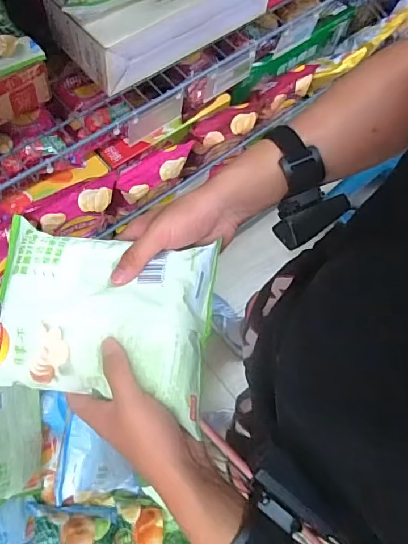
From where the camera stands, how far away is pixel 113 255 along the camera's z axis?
403mm

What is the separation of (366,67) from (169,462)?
366 mm

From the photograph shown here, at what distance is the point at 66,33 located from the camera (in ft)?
2.289

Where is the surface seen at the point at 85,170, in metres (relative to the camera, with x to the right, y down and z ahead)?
(-0.242, -0.206, 0.863)

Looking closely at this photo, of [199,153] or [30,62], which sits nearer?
[30,62]

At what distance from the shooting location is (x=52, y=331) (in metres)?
0.376

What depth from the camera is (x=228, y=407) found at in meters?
1.265

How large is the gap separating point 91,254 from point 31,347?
9.7 centimetres

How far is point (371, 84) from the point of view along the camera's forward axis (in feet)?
1.321

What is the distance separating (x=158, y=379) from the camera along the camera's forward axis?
1.208 ft

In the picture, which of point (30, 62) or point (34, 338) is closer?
point (34, 338)

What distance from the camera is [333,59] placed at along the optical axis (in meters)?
1.011

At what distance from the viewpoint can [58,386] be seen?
0.390m

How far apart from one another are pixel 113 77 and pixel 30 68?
0.130 metres

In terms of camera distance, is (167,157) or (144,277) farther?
(167,157)

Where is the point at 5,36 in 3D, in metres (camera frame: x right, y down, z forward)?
(-0.293, -0.347, 0.603)

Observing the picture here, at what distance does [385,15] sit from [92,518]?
1.230m

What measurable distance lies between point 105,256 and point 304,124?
0.216 meters

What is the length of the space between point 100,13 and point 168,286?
483 millimetres

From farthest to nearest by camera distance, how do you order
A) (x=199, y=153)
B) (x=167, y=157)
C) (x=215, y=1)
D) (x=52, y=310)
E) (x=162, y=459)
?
(x=199, y=153)
(x=167, y=157)
(x=215, y=1)
(x=52, y=310)
(x=162, y=459)

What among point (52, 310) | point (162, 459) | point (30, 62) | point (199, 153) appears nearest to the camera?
point (162, 459)

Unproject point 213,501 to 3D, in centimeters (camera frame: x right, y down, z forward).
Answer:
(0.3, 16.3, 34.0)

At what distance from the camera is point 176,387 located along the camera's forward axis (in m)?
0.370
